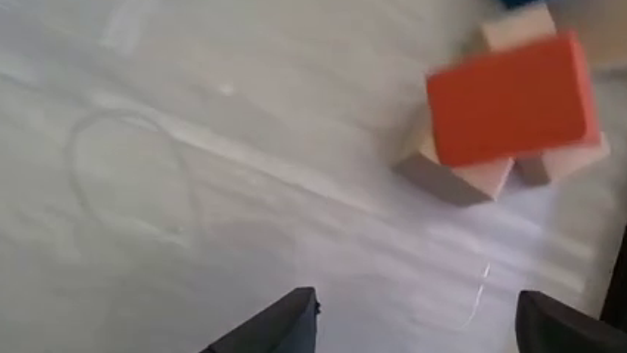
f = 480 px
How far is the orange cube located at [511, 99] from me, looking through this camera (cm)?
around 14.2 cm
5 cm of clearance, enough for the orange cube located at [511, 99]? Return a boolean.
true
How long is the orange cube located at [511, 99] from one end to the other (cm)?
around 4.6 cm
